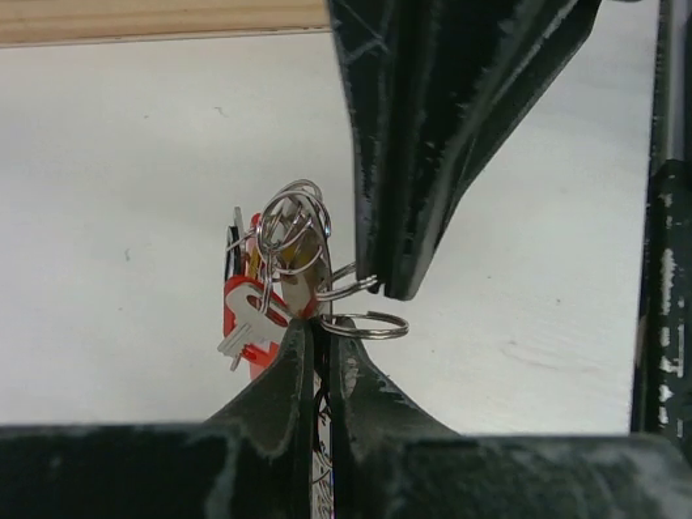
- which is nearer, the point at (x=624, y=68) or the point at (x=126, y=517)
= point at (x=126, y=517)
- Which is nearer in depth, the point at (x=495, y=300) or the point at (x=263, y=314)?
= point at (x=263, y=314)
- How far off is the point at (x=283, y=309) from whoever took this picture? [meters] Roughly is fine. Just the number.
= 0.14
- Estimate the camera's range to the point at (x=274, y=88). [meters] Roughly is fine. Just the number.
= 0.40
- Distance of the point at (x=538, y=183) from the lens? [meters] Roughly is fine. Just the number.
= 0.35
